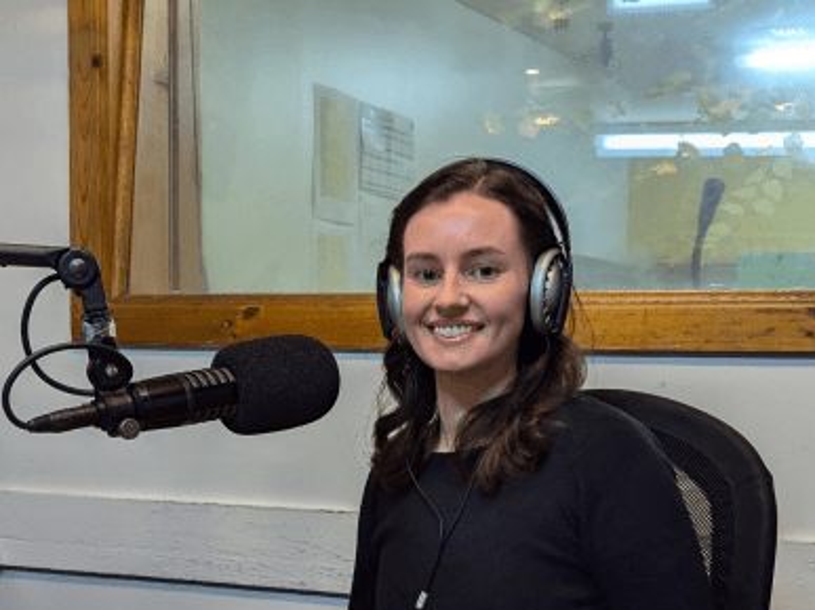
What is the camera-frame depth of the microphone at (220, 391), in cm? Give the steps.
Opposite edges: (23, 427), (339, 376)
Real size across the view ≈ 26.8 cm
Apparent size = √((339 - 23)² + (427 - 376)²) = 320 px
Focal length ≈ 1090 px
Depth = focal length · real size / apparent size = 1090 · 26.8 / 320 = 91.3 cm
